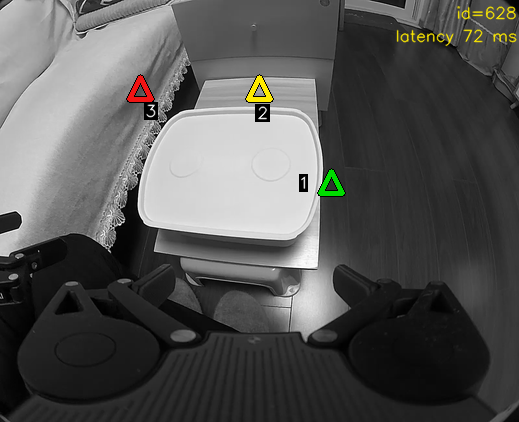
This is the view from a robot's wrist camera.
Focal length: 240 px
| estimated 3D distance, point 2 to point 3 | 32.1 cm. |
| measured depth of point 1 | 65.4 cm. |
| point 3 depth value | 54.1 cm. |
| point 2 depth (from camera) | 56.6 cm. |
